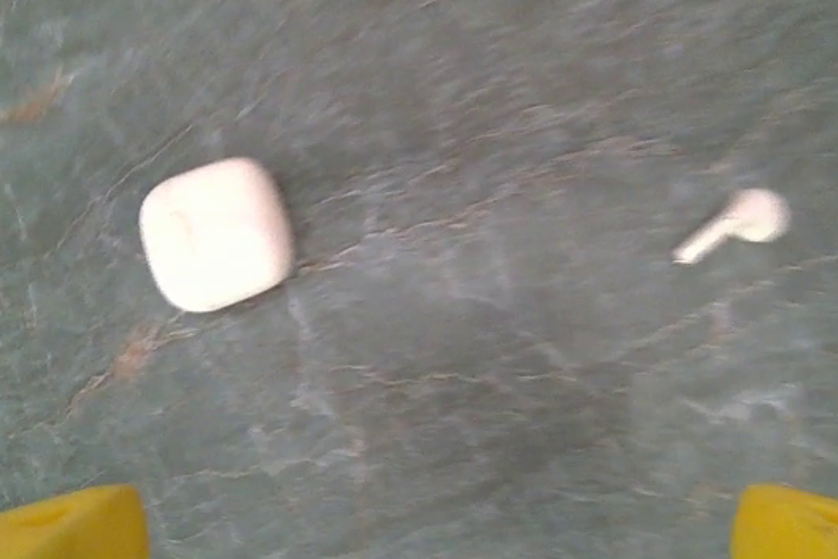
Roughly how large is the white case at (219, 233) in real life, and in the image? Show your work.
Physical size ≈ 4.6 cm
Edge pixels: (148, 261), (285, 209)
Size in the image = √((285 − 148)² + (261 − 209)²) = 147 px
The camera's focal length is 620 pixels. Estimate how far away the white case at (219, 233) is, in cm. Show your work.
Depth = focal length × physical size ÷ size in the image = 620 × 4.6 ÷ 147 = 19.4 cm
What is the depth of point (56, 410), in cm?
21.7
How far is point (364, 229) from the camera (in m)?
0.208
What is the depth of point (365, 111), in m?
0.211
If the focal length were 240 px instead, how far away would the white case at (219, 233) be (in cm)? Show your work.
Depth = focal length × physical size ÷ size in the image = 240 × 4.6 ÷ 147 = 7.5 cm
